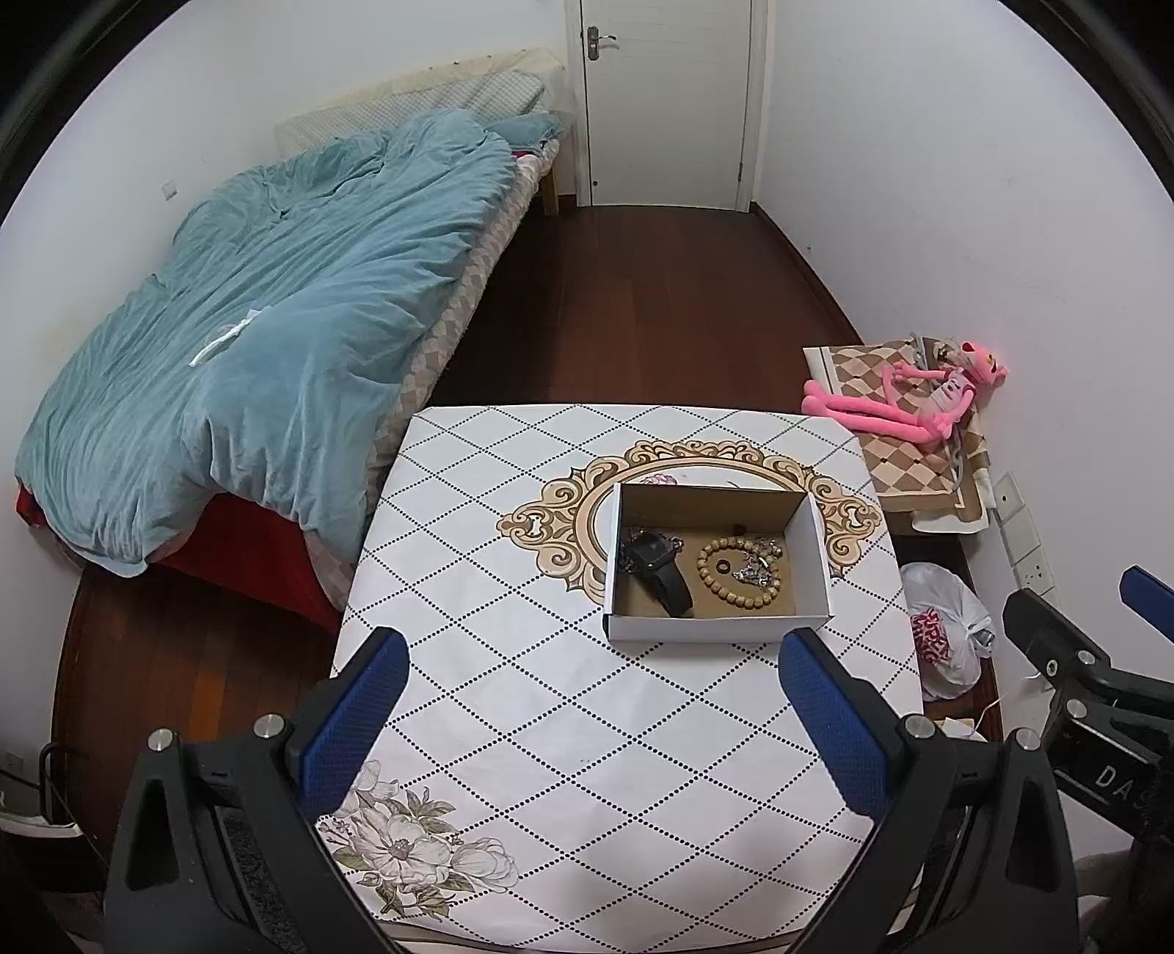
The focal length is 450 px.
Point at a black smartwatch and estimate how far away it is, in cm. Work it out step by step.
Pixel: (650, 558)
Edge pixels: (632, 539), (691, 599)
Span in pixels = sqrt((691 - 632)^2 + (599 - 539)^2) = 84 px
True span: about 7.2 cm
Distance = focal length * true span / span in pixels = 450 * 7.2 / 84 = 38.6 cm
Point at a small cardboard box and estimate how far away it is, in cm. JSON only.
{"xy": [695, 514], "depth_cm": 41.6}
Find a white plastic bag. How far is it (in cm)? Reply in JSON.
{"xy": [952, 624], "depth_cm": 59.9}
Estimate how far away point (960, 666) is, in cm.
57.9
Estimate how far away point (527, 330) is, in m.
1.379
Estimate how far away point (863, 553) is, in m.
0.412
